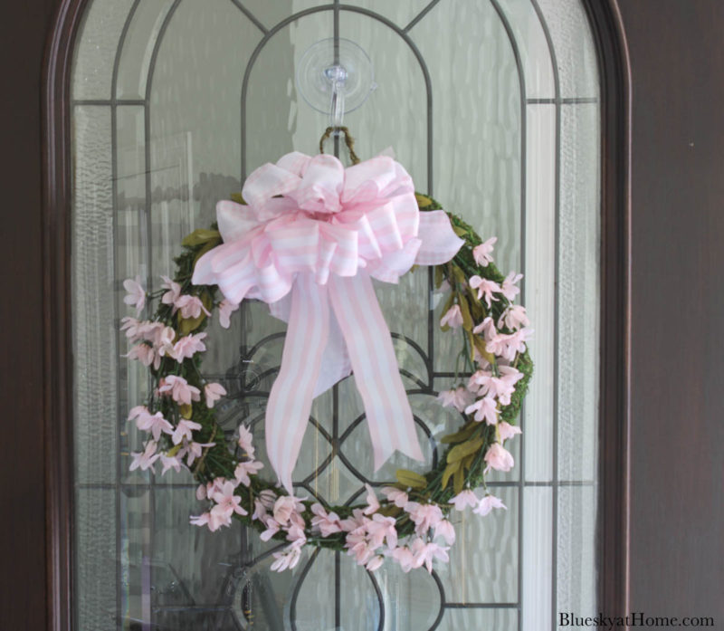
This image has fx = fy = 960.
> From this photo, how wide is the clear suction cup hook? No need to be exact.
3 in
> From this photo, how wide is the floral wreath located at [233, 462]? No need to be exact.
16 in
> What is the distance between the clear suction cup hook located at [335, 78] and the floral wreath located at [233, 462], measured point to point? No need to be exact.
16 in
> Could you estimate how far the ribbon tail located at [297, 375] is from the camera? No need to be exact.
36 in
